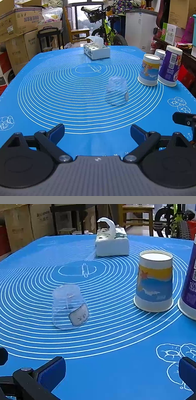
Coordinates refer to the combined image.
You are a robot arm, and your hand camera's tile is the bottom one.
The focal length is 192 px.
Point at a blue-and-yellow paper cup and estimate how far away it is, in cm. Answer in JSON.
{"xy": [154, 281], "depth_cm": 27.9}
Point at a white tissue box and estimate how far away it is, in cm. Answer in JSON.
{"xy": [112, 243], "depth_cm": 48.2}
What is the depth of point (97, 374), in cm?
21.5
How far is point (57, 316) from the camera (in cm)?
30.2
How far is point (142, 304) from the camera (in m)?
0.30
